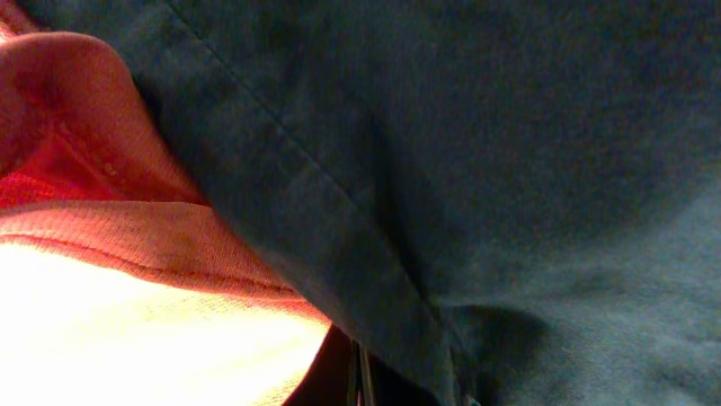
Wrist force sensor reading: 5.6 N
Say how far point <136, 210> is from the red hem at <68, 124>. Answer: 2.1 centimeters
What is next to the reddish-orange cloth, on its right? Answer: A dark, nearly black cloth is to the right of the reddish-orange cloth.
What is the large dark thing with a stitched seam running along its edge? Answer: It is a piece of dark fabric, possibly part of a garment.
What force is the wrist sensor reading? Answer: The wrist force sensor reads 5.6 N.
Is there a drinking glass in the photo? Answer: No, there isn't.
